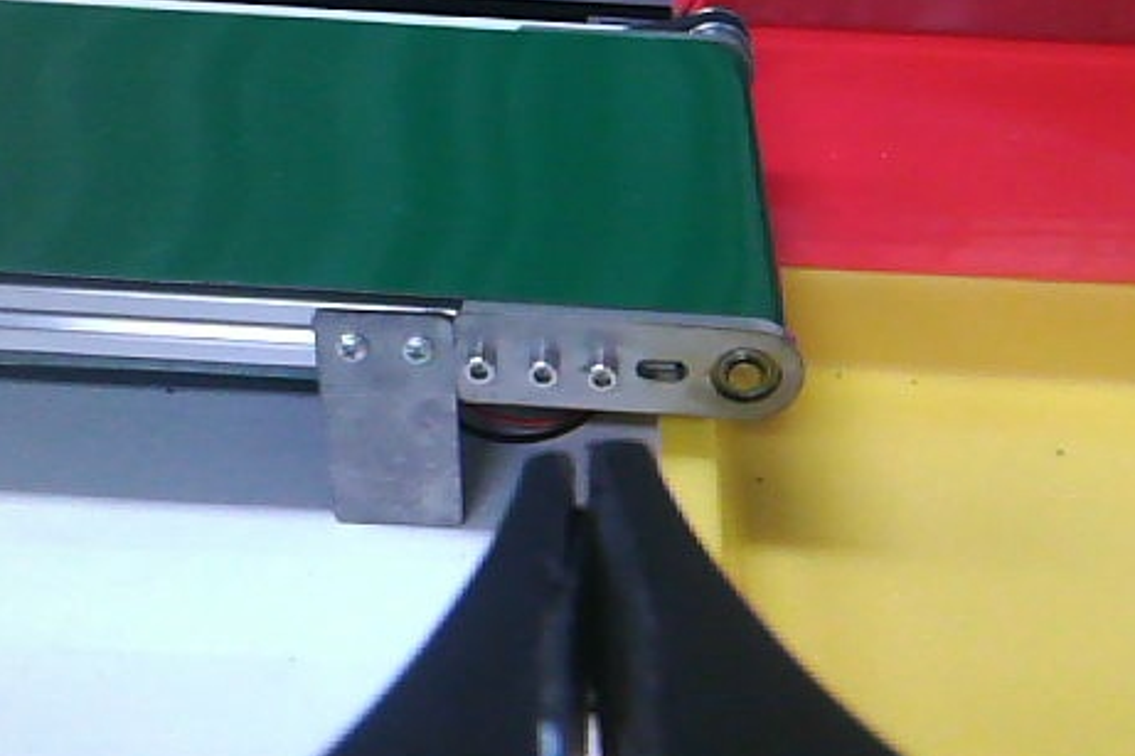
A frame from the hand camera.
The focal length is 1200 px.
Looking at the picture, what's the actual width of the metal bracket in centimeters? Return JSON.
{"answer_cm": 3.3}
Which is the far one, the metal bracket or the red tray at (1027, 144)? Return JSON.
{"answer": "red tray"}
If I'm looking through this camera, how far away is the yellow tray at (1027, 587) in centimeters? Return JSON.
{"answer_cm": 30.2}
